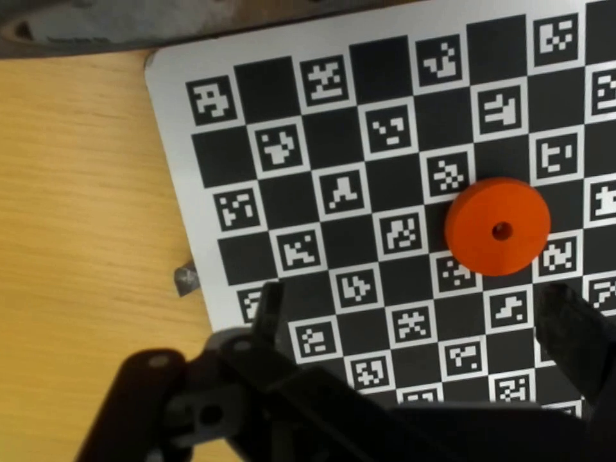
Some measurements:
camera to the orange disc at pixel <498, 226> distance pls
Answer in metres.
0.176 metres
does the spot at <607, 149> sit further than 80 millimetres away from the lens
Yes
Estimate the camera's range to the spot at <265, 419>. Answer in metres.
0.099 metres
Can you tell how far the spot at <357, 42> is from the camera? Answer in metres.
0.160 metres
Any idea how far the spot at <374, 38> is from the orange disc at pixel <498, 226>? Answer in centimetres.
8.2 centimetres
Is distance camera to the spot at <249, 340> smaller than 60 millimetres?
No
